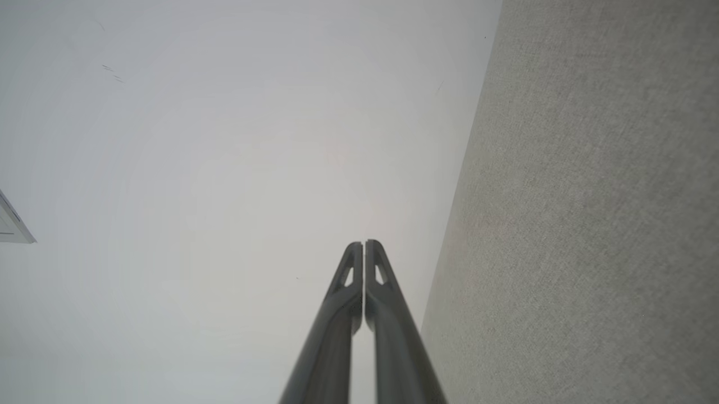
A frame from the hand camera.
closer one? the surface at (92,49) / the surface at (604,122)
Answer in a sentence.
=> Depth-wise, of the surface at (92,49) and the surface at (604,122), the nearer is the surface at (604,122).
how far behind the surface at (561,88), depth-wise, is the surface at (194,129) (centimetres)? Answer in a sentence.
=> From the camera, the surface at (194,129) is more distant than the surface at (561,88) by 27.1 cm.
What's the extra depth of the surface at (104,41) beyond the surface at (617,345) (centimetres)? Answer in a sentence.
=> From the viewpoint, the surface at (104,41) is farther than the surface at (617,345) by approximately 26.6 cm.
